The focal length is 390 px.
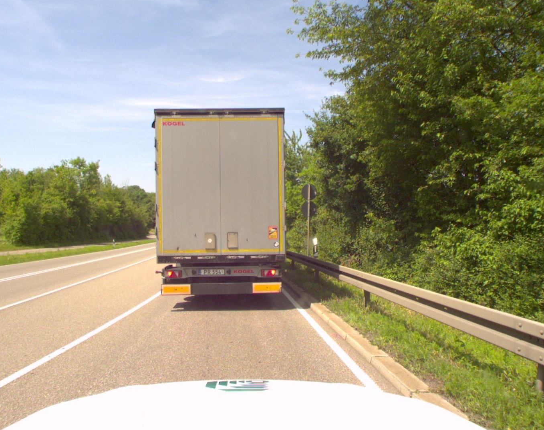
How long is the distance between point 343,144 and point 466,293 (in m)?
7.91

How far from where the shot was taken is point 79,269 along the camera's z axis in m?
16.3

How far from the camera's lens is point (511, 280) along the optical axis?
22.9 ft

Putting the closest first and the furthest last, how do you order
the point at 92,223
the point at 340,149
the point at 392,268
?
the point at 392,268, the point at 340,149, the point at 92,223

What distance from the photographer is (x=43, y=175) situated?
71975 millimetres

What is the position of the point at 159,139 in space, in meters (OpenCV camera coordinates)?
(-2.25, -1.46, 7.51)

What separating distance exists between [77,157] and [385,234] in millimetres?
62305

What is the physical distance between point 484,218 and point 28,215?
4401 centimetres

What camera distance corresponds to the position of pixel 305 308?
311 inches

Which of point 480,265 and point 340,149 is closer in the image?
point 480,265

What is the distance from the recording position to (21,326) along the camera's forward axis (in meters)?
6.09

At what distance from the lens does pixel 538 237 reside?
684 centimetres

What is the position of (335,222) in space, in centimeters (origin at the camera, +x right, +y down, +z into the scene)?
(308, 39, 2004)

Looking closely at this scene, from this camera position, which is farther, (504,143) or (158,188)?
(504,143)

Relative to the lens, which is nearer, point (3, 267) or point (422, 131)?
point (422, 131)

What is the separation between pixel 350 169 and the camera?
14.5 metres

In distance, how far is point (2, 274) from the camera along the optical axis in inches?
572

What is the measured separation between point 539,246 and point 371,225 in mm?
7995

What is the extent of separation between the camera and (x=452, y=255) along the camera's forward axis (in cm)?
867

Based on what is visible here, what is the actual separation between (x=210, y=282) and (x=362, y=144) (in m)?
9.26

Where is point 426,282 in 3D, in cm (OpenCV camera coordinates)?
(358, 159, 956)

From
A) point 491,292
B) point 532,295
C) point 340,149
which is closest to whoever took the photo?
point 532,295

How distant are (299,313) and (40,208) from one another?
139 ft
